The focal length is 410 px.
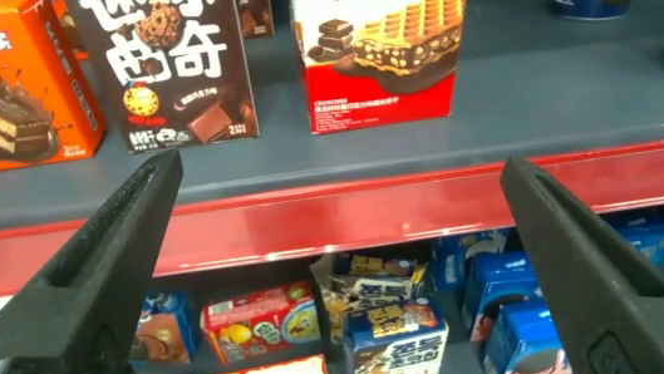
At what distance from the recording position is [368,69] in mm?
256

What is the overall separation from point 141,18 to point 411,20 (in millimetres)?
152

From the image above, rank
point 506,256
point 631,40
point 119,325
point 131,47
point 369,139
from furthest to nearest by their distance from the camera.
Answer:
point 506,256, point 631,40, point 369,139, point 131,47, point 119,325

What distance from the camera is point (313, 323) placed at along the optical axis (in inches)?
22.85

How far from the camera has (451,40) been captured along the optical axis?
0.840 feet

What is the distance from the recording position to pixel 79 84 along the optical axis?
10.44 inches

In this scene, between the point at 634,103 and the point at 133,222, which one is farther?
the point at 634,103

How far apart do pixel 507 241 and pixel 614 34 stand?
1.045 feet

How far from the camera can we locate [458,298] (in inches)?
24.99

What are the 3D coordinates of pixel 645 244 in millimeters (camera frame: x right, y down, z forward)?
(426, 78, 579)

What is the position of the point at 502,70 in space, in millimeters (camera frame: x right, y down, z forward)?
(139, -95, 344)

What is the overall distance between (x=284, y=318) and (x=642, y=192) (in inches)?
16.94

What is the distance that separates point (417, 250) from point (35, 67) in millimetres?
454

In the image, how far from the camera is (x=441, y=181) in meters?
0.250

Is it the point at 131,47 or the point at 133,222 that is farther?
the point at 131,47

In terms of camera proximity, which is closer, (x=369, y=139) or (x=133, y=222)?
(x=133, y=222)

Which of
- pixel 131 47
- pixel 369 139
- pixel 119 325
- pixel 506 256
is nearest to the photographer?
pixel 119 325

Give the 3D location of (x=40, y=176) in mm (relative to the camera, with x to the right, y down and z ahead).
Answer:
(-198, -7, 267)

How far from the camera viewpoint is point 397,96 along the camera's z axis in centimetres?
27.3

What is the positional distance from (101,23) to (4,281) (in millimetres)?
166

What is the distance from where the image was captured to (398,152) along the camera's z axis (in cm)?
26.4

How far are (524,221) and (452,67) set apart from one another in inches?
6.98

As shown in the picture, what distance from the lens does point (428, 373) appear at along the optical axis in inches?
19.43
